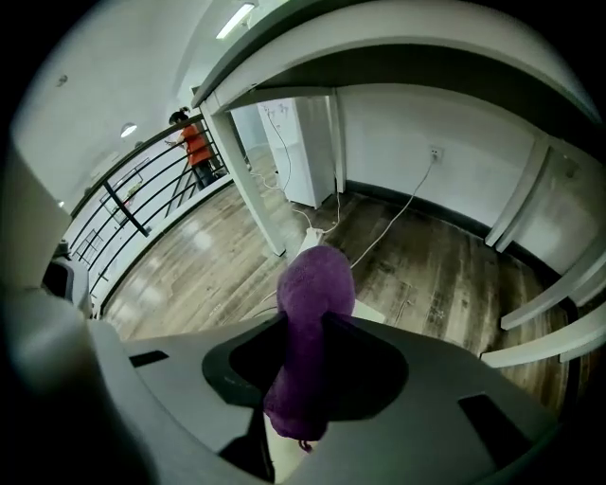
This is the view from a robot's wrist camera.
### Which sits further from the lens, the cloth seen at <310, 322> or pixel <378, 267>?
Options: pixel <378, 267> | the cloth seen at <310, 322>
pixel <378, 267>

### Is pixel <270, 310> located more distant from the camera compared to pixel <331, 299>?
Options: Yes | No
Yes

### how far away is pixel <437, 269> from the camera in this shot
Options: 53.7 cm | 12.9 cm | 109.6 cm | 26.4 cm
53.7 cm

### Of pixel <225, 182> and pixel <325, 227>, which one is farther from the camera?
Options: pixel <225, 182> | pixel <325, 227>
pixel <225, 182>

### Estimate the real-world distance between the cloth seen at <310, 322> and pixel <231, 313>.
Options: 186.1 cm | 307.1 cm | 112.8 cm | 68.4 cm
68.4 cm

